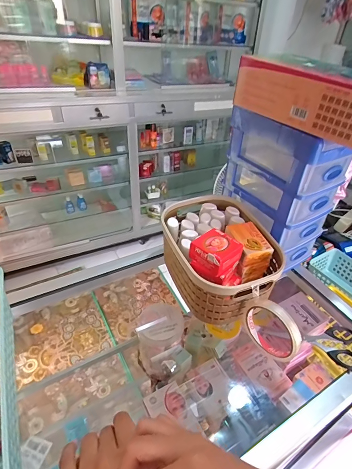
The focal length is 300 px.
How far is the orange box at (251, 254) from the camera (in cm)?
50.0
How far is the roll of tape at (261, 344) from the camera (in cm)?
41.4
